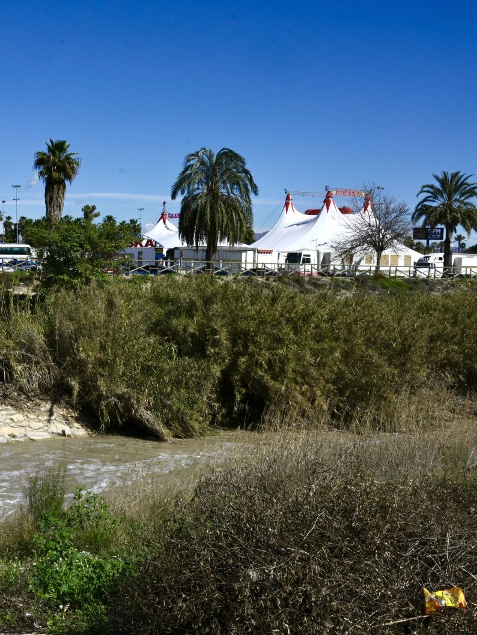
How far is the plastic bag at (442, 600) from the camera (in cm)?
376.0
